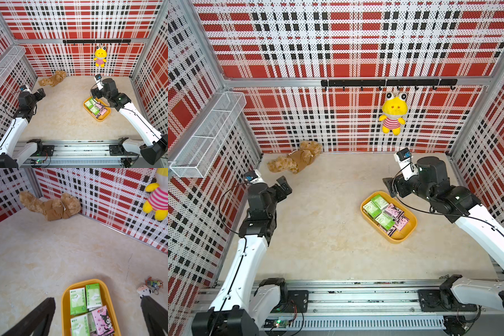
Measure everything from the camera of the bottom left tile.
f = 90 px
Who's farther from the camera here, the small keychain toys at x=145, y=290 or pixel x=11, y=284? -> Pixel x=11, y=284.
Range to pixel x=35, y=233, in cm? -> 57.6 cm.
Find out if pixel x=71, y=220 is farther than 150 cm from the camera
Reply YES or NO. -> NO.
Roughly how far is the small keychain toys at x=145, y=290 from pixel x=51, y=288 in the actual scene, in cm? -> 39.1 cm.
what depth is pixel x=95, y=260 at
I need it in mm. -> 476 mm.
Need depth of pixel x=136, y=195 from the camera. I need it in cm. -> 41.1 cm.
